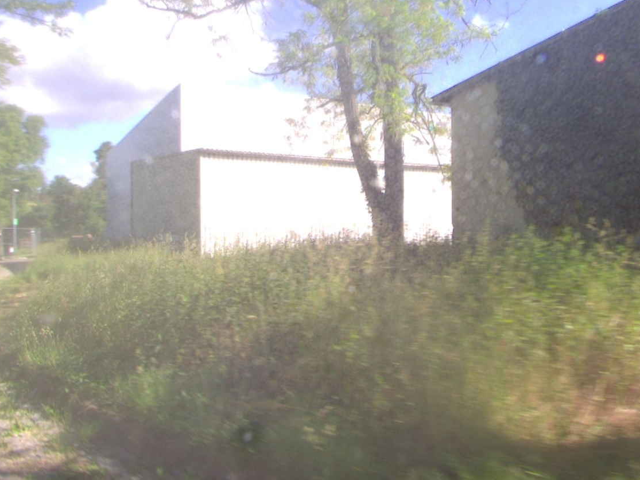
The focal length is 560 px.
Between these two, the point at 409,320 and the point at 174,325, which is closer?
the point at 409,320

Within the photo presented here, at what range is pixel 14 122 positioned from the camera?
77467 mm

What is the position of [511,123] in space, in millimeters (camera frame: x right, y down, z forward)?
(4056, -2361, 11785)

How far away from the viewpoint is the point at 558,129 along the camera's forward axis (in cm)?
1067

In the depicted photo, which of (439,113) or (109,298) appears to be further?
(439,113)

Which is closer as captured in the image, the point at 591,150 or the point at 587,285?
the point at 587,285

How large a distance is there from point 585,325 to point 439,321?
105 cm

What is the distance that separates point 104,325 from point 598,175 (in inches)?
327

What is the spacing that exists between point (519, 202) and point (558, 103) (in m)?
2.10

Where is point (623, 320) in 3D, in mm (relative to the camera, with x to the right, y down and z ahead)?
(2416, 616, 4444)

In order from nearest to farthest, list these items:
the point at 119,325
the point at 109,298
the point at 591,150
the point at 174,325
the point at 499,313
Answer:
the point at 499,313
the point at 174,325
the point at 119,325
the point at 109,298
the point at 591,150

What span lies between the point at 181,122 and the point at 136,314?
46.0 m

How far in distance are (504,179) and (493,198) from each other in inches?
20.4

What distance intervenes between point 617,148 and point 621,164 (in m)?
0.38

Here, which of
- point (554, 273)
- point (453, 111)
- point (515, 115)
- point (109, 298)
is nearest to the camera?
point (554, 273)

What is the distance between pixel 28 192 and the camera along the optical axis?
257ft

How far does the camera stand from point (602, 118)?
954cm

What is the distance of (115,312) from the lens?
21.9 ft

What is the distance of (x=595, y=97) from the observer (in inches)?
398

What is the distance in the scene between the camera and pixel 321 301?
444 cm

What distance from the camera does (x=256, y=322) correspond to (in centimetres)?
516

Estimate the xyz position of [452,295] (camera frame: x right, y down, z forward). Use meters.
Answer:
(0.99, 0.40, 4.21)

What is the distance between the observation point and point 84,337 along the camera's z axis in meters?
6.84
